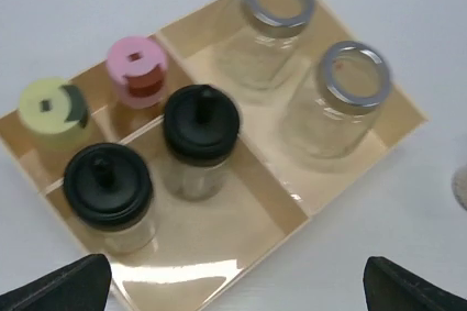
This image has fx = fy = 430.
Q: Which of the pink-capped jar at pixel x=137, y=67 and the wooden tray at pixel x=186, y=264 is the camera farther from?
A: the wooden tray
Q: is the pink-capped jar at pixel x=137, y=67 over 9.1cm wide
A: no
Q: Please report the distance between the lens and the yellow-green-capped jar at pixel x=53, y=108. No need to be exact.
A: 31cm
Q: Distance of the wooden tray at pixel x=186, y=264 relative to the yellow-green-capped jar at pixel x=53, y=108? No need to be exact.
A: 18cm
